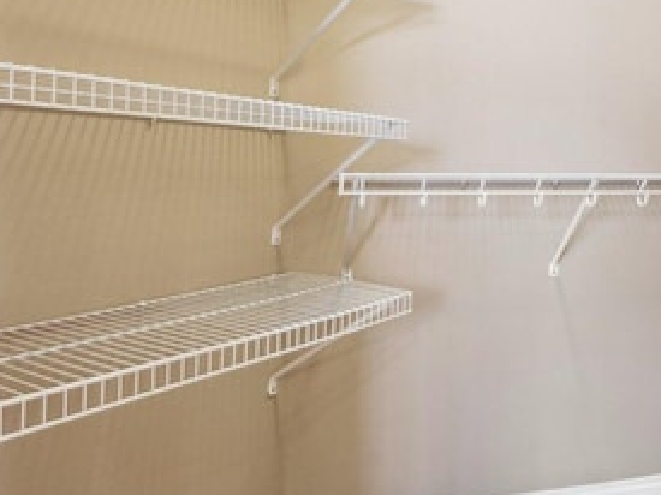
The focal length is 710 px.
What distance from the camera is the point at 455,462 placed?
1870 mm

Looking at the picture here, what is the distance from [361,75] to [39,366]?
100 cm

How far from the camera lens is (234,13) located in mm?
1559

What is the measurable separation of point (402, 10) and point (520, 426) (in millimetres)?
1133

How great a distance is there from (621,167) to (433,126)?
55cm

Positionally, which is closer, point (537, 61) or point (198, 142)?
point (198, 142)

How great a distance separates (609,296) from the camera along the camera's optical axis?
1.89m

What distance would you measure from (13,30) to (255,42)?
22.5 inches

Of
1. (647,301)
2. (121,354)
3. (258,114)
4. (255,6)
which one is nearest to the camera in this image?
(121,354)

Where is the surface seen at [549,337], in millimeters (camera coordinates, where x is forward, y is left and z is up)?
(1882, -597, -240)

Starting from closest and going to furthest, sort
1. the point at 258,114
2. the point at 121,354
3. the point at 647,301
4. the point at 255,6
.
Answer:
the point at 121,354 < the point at 258,114 < the point at 255,6 < the point at 647,301

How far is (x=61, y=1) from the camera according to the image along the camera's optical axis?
123 cm

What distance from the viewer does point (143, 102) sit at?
1224mm

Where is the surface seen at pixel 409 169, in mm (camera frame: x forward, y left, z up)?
(1776, -207, 202)

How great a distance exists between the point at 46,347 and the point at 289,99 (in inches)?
32.0

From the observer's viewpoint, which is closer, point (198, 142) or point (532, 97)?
point (198, 142)

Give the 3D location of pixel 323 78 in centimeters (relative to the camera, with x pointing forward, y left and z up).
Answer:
(171, 1, 42)

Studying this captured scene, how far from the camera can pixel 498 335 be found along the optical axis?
1862 mm

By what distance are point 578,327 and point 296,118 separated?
3.27ft

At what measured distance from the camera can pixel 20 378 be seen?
1.01 m

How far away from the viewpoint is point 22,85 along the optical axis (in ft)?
3.76

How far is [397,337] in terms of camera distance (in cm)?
181

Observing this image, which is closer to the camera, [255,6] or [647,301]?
[255,6]
